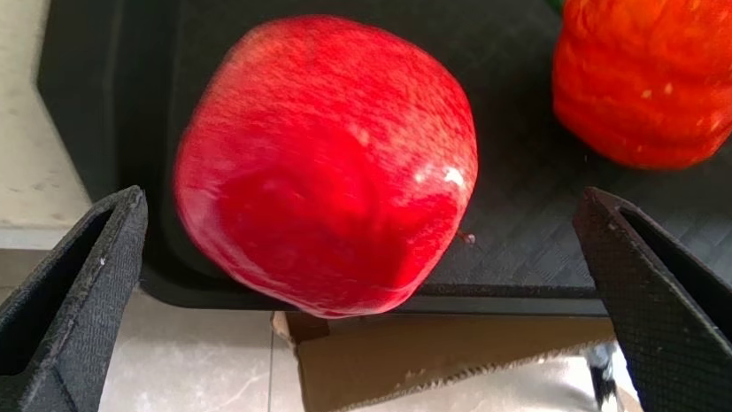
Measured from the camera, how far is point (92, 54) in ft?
0.583

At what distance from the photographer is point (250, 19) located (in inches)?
8.64

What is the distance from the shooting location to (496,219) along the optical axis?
0.672ft

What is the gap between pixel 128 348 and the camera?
94.3 centimetres

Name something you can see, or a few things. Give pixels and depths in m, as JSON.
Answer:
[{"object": "black tray", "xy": [120, 33], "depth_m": 0.183}]

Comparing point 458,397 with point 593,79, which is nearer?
point 593,79

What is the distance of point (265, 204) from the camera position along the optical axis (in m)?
0.127

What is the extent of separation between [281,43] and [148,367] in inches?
36.49

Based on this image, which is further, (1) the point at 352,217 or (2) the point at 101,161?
(2) the point at 101,161

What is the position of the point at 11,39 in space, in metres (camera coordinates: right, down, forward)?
(-0.135, -0.064, 0.211)

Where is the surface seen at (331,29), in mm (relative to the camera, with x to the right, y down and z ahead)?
(-9, -43, 140)

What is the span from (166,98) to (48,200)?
5.5cm

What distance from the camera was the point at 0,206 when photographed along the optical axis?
0.193 metres

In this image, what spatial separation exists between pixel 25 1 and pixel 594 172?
22.4 cm

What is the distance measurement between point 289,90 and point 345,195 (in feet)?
0.087

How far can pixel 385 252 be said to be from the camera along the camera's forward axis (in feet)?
0.431

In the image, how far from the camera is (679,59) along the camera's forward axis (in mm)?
155

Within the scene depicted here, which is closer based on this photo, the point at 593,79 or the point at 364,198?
the point at 364,198
